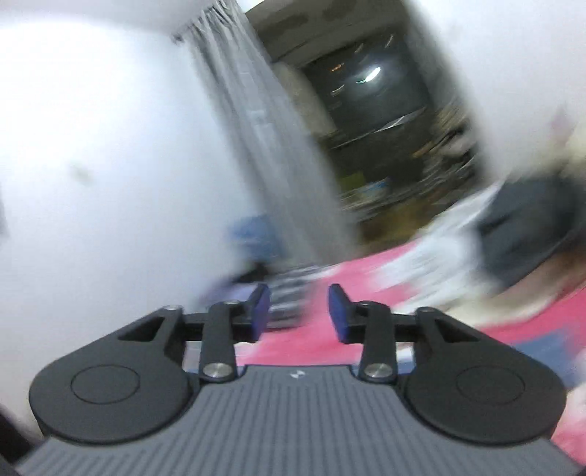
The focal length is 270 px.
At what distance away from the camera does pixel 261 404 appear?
0.046 m

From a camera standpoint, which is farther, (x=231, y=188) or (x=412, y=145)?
(x=412, y=145)

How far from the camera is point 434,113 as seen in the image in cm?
276.5

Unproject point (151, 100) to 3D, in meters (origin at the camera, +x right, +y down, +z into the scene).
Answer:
(-1.054, -0.958, 1.606)

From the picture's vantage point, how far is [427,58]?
2574mm

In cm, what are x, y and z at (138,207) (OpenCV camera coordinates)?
(-91.4, -14.8, 138.1)

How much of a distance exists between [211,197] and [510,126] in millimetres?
2072

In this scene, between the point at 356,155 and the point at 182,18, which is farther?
the point at 356,155

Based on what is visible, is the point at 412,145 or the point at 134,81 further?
the point at 412,145

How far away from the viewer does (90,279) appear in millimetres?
1034

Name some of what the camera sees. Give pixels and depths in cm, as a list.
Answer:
- grey curtain (263, 121): 187.1 cm

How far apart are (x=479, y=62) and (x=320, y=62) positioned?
2422 millimetres

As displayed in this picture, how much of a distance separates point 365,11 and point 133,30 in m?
2.506

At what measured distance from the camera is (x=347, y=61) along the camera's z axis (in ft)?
9.836

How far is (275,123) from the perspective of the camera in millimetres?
1834

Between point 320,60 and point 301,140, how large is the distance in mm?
2113

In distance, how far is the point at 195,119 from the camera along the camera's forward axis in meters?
1.935

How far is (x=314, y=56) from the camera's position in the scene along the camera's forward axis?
3.049 m
